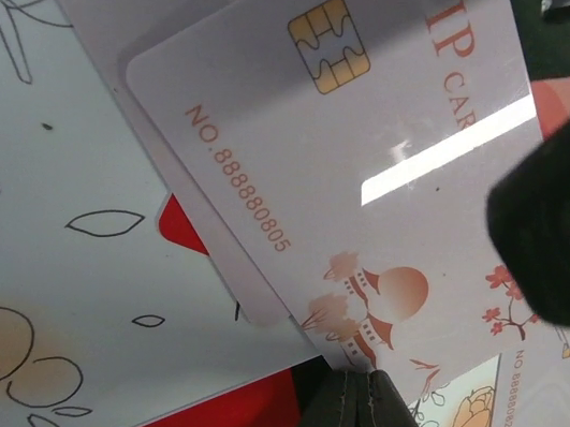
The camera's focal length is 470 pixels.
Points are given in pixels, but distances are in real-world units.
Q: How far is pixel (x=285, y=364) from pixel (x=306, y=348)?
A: 0.5 centimeters
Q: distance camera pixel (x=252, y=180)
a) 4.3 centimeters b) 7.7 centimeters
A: b
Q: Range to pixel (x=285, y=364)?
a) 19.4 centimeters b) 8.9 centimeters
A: b
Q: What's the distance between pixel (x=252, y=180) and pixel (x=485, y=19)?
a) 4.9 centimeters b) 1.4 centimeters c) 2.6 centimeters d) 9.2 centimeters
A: a
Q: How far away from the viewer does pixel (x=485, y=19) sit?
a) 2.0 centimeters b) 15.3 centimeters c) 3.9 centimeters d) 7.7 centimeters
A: d
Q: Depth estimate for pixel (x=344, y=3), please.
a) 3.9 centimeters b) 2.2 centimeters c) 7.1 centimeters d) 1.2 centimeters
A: c
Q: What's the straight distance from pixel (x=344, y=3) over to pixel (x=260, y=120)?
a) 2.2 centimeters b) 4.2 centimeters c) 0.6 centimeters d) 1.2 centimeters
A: a
